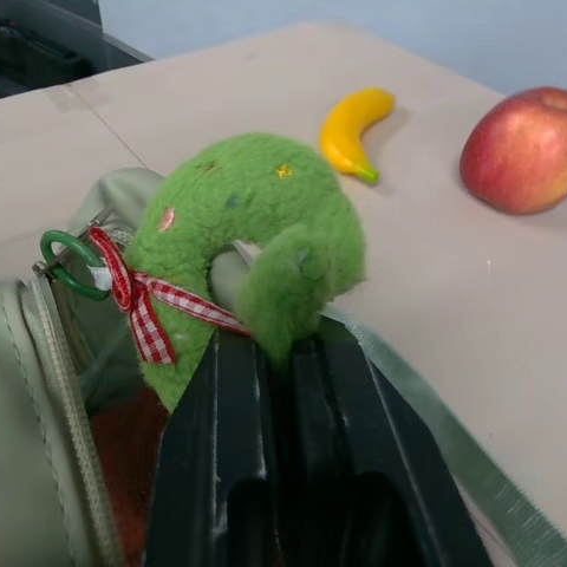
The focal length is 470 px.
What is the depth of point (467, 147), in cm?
36.6
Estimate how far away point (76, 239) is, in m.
0.13
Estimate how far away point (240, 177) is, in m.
0.10
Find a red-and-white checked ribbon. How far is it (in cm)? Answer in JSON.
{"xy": [132, 288], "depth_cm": 9.8}
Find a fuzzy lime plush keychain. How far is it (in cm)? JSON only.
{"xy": [261, 189], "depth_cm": 9.3}
